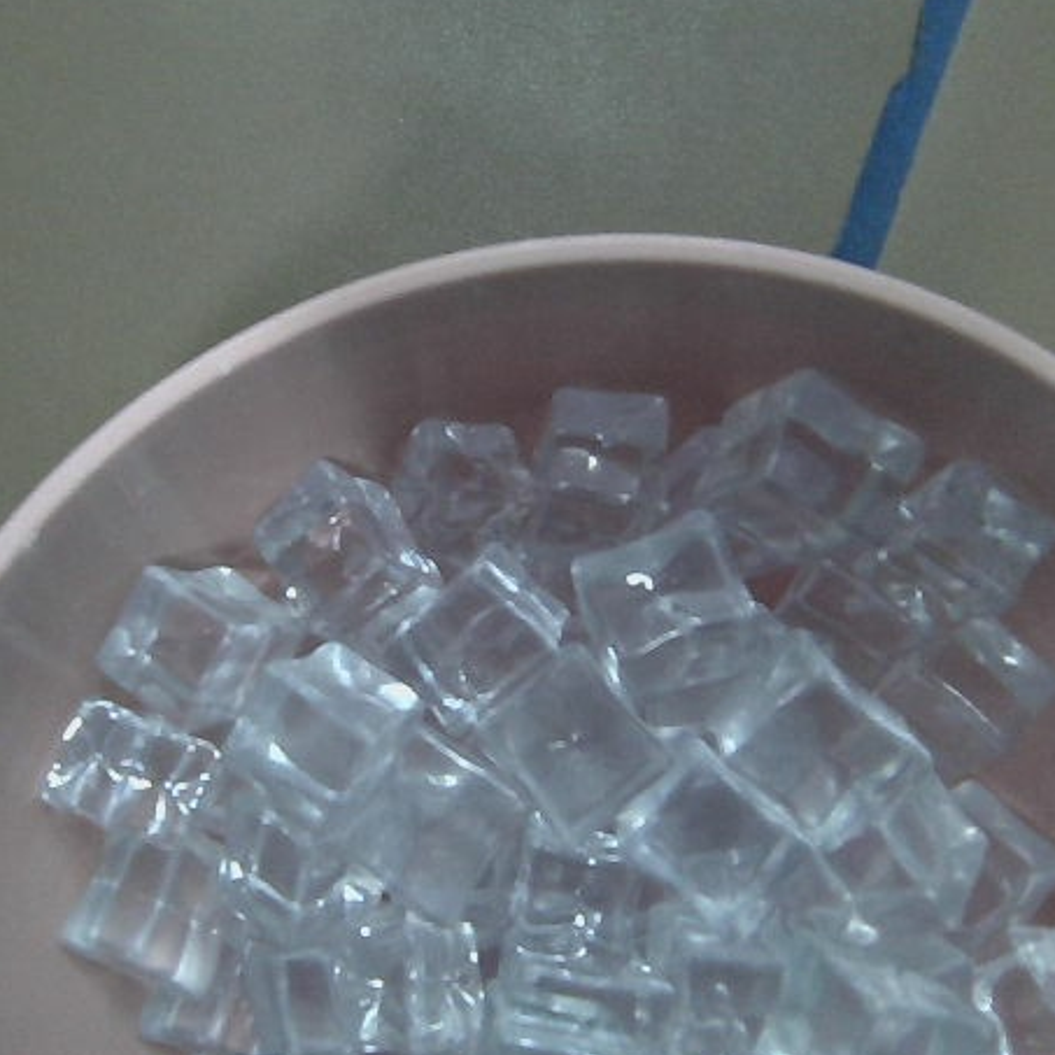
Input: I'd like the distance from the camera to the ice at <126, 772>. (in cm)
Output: I'd estimate 17.6 cm.
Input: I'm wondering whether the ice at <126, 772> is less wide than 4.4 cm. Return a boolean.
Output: true
